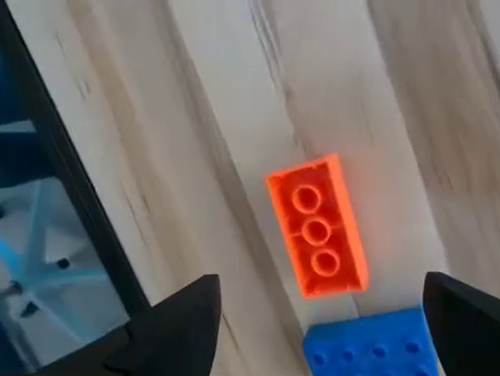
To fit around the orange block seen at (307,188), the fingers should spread 0.035 m.
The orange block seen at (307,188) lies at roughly 0.182 m from the camera.
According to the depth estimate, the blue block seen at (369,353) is 0.201 m from the camera.
